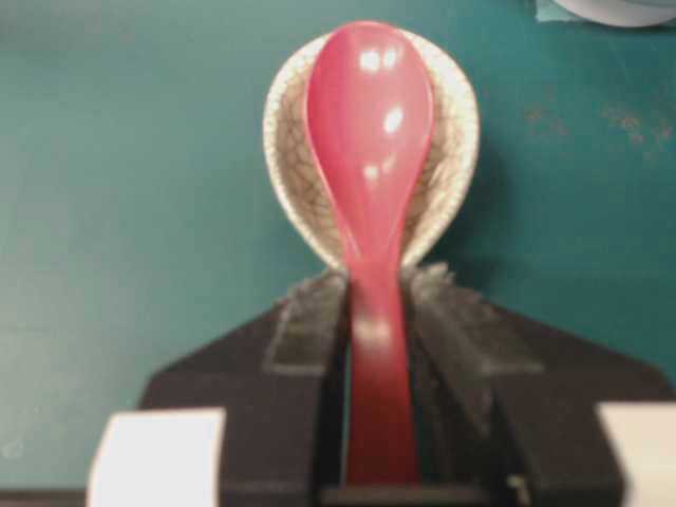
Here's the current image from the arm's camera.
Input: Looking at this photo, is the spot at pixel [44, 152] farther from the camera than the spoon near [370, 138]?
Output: Yes.
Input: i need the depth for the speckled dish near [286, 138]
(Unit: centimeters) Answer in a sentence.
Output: Along the camera's viewing axis, the speckled dish near [286, 138] is 21.1 centimeters out.
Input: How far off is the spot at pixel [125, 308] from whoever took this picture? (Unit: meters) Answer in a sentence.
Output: The depth of the spot at pixel [125, 308] is 0.208 meters.
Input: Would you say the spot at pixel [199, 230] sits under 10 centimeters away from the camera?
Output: No.
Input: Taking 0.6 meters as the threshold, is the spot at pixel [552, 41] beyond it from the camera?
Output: No.
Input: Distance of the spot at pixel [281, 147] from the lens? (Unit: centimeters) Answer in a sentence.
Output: In this image, the depth of the spot at pixel [281, 147] is roughly 20.8 centimeters.
